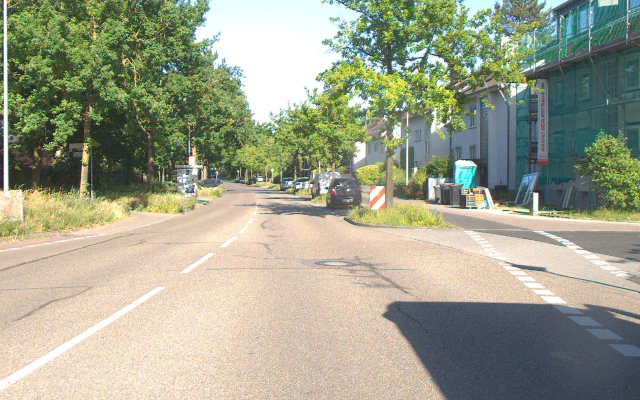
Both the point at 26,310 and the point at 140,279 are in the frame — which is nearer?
the point at 26,310

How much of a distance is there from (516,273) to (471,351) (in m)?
6.02

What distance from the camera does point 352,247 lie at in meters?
16.3

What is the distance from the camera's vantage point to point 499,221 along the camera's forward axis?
2366 cm

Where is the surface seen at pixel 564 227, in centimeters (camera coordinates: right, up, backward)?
(691, -73, -2112)

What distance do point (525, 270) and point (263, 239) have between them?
7.46 metres

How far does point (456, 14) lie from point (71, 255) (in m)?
16.6

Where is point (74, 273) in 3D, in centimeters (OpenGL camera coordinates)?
(-406, -117, -1192)

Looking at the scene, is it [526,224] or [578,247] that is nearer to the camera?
[578,247]

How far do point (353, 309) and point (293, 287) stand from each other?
1.80 metres

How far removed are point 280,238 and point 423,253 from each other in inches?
182

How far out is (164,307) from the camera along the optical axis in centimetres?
873

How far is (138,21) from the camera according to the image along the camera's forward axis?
26.6 m

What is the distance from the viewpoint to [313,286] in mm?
10530

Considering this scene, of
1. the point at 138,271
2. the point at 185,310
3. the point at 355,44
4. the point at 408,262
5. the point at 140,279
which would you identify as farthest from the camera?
the point at 355,44

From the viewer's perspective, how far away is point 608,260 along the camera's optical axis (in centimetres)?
1369

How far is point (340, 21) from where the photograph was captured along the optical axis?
84.4 ft

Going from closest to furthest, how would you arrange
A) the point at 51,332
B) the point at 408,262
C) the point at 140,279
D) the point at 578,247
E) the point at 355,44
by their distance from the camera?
the point at 51,332 → the point at 140,279 → the point at 408,262 → the point at 578,247 → the point at 355,44

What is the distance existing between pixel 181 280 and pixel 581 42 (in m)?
28.1

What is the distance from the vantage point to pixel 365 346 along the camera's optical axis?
687 centimetres

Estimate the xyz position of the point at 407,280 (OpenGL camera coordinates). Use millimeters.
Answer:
(1332, -1173, -11305)

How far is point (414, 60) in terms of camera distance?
25.3 m

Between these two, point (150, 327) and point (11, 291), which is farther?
point (11, 291)
